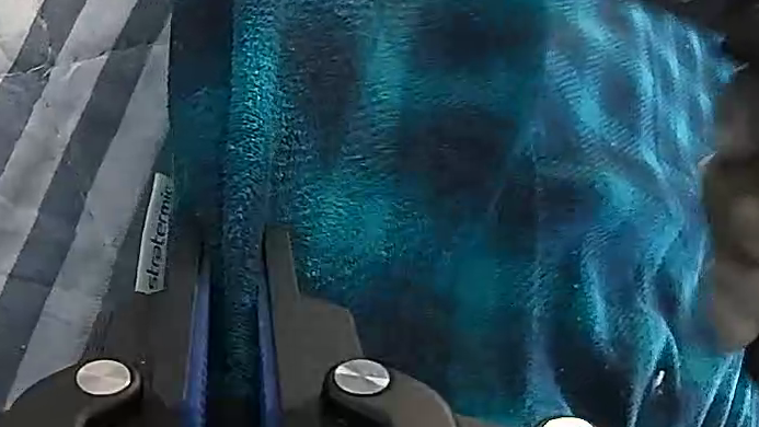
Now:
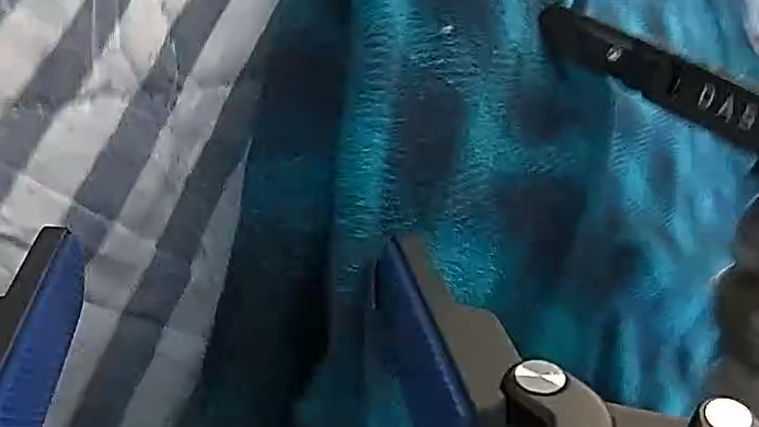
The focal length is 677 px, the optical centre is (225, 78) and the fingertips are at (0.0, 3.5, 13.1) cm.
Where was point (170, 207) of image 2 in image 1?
[49, 174]
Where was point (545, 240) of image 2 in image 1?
[468, 178]
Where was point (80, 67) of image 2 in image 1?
out of view
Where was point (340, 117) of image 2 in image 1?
[229, 68]
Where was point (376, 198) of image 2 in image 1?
[265, 149]
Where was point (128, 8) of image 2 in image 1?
out of view
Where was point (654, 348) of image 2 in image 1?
[626, 280]
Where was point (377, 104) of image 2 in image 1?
[262, 51]
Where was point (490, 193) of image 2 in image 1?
[393, 132]
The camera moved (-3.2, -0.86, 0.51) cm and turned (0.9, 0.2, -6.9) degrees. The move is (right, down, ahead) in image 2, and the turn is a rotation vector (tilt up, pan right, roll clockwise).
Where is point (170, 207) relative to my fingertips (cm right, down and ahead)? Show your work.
In image 1: (49, 174)
Lens distortion: small
Without the rotation = (49, 174) rotated by (-0.9, -0.2, 6.9) degrees = (35, 163)
Shift in x = 35 − 170 = -135 px
Pixels from centre = 35 − 225 = -190 px
Depth = (focal length × move right − pixels from centre × move ahead) / shift = (677 × (-3.2) − (-190) × 0.51) / (-135) = (-2166.4 − (-96.9)) / (-135) = -2069.5 / (-135) = 15.3 cm
Right of the camera = (x − centre x) × depth / focal length = (170 − 225) × 15.3 / 677 = -1.2 cm
Down from the camera = (y − centre y) × depth / focal length = (207 − 78) × 15.3 / 677 = 2.9 cm
From the fingertips = (right, down, depth) − fingertips = (-1.2, 2.9, 15.3) − (0.0, 3.5, 13.1) = (-1.2, -0.6, 2.2) cm
Between the fingers? no
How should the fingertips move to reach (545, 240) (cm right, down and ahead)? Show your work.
In image 1: (468, 178)
Lens distortion: too large to triangulate
Depth ≈ 19.3 cm
Right of the camera ≈ 10.2 cm
Down from the camera ≈ 5.1 cm
From the fingertips = (right, down, depth) − fingertips = (10.2, 5.1, 19.3) − (0.0, 3.5, 13.1) = (10.2, 1.6, 6.2) cm
Between the fingers? no
